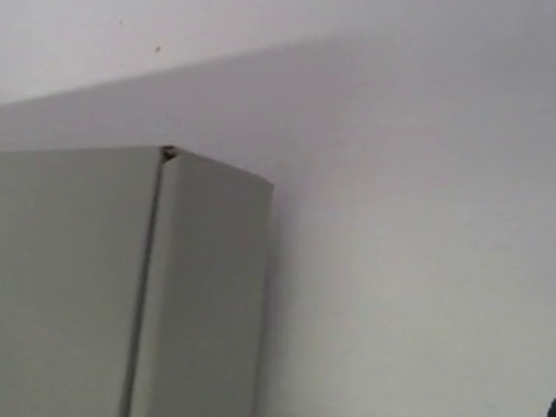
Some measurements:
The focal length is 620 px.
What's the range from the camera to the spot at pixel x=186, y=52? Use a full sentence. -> The depth of the spot at pixel x=186, y=52 is 22.3 centimetres.
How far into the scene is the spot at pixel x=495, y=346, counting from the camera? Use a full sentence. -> Looking through the camera, the spot at pixel x=495, y=346 is about 16.7 centimetres away.
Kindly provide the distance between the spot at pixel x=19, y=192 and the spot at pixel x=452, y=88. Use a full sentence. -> The spot at pixel x=19, y=192 and the spot at pixel x=452, y=88 are 13.0 centimetres apart.
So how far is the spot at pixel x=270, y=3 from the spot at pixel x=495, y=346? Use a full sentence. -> The direct distance between the spot at pixel x=270, y=3 and the spot at pixel x=495, y=346 works out to 13.0 centimetres.
